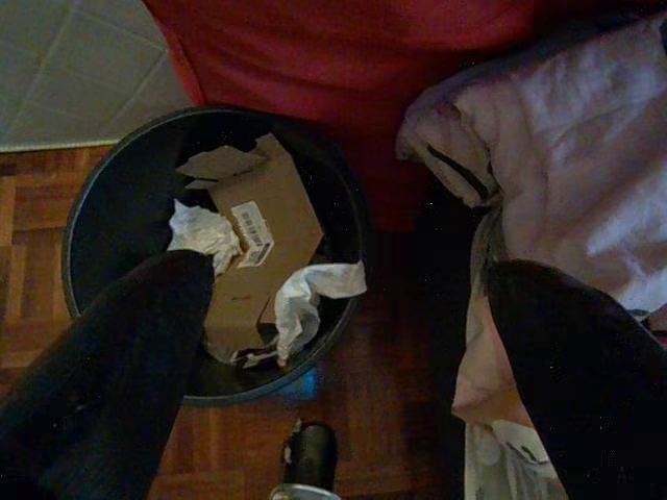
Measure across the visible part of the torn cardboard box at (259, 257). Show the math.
Actual size ≈ 17.5 cm
Edge pixels: (242, 152), (270, 322)
Apparent size = √((270 − 242)² + (322 − 152)²) = 172 px
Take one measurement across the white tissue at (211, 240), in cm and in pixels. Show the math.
Actual size ≈ 8.8 cm
Edge pixels: (171, 220), (237, 254)
Apparent size = √((237 − 171)² + (254 − 220)²) = 74 px
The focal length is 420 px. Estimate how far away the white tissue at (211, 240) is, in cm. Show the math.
Depth = focal length × actual size / apparent size = 420 × 8.8 / 74 = 49.9 cm
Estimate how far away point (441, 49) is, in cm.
28.2
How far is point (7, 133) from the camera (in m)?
0.63
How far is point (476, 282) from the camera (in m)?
0.39
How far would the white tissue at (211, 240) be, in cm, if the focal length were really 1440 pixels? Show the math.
Depth = focal length × actual size / apparent size = 1440 × 8.8 / 74 = 171.2 cm
